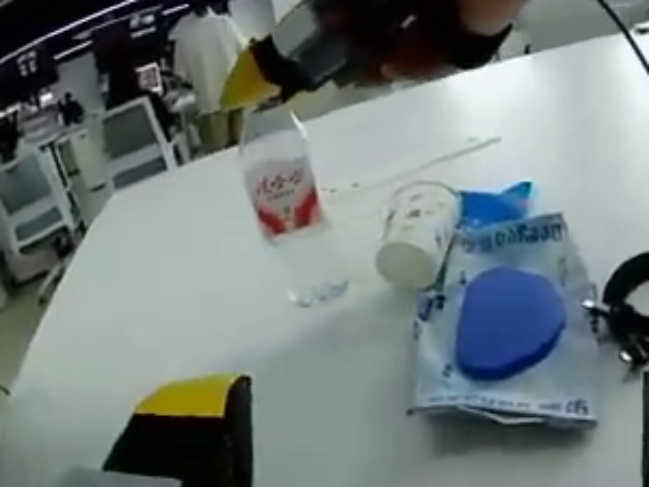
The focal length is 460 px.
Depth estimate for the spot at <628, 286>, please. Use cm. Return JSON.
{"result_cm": 28}
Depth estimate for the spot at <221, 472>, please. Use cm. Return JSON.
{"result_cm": 8}
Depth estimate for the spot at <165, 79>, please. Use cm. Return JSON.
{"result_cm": 338}
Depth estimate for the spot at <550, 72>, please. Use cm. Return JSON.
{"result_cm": 95}
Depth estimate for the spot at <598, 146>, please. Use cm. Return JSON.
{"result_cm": 51}
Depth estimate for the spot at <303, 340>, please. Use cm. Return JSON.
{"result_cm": 37}
